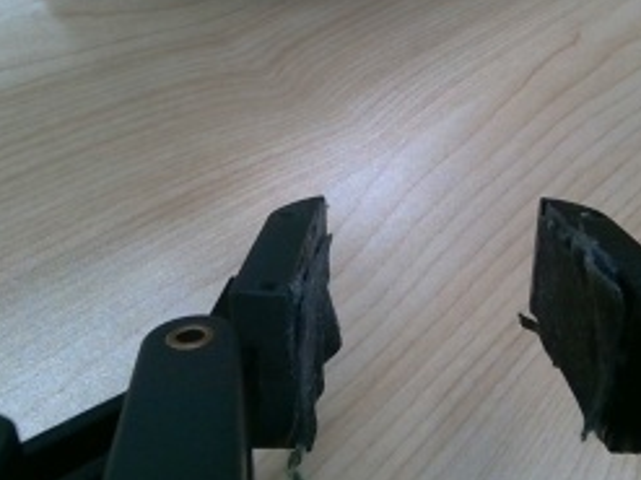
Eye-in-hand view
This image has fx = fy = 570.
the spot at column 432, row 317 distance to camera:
16 centimeters.
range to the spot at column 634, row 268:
7 centimeters.
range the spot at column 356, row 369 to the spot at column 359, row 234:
4 centimeters.
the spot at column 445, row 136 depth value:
19 centimeters.
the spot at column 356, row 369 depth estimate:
15 centimeters.
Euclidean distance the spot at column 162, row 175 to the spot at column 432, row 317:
9 centimeters.
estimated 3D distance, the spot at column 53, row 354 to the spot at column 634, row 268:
13 centimeters.
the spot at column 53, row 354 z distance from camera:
14 centimeters.
